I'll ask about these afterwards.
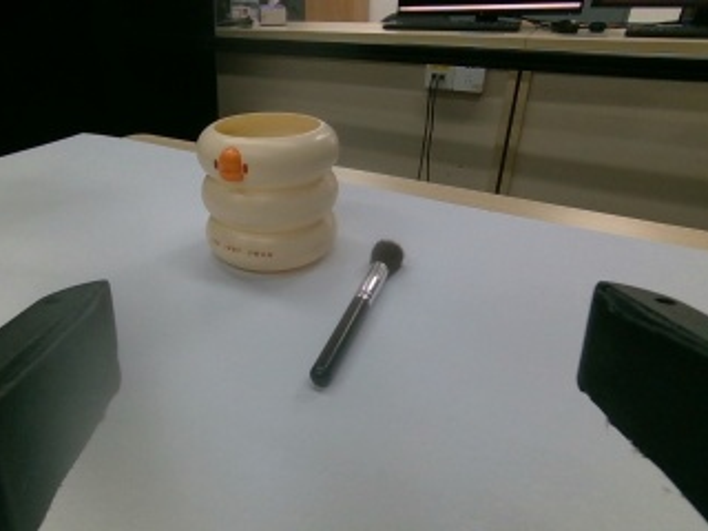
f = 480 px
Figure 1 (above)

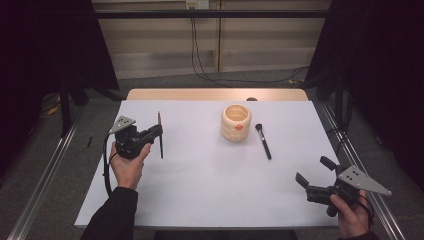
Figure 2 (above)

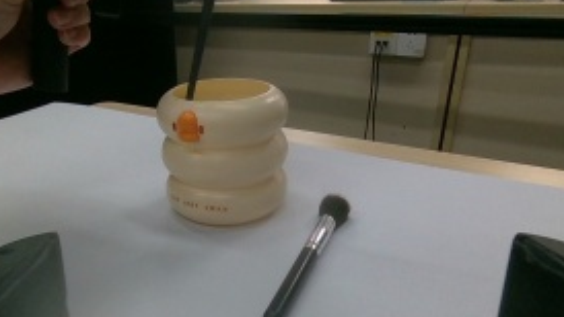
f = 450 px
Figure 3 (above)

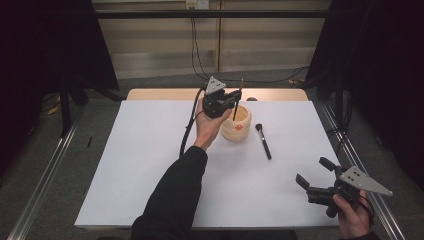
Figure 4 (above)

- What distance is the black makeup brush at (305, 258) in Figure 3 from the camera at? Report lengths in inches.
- 11.8 inches
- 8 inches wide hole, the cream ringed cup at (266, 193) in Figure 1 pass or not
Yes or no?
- yes
